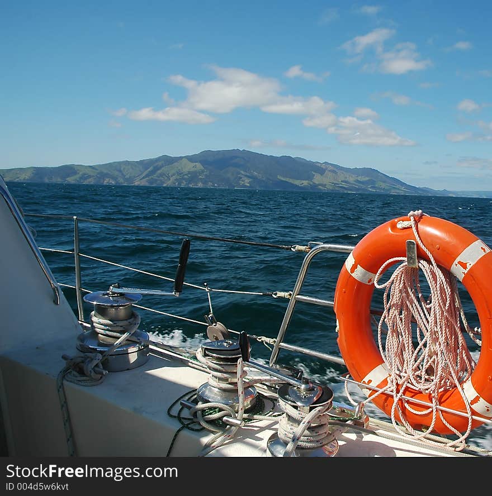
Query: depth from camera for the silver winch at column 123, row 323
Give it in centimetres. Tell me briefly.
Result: Close to 204 centimetres.
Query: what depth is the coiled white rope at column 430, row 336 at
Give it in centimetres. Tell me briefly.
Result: Approximately 198 centimetres.
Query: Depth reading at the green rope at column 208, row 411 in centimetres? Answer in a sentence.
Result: It's roughly 179 centimetres from the lens.
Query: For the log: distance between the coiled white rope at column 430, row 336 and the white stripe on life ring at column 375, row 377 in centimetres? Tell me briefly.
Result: roughly 23 centimetres
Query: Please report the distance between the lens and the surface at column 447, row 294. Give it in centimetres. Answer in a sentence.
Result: I'd estimate 196 centimetres.
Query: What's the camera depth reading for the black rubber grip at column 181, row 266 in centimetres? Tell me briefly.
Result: Depth: 202 centimetres.
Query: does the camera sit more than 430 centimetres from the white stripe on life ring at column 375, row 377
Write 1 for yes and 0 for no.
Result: 0
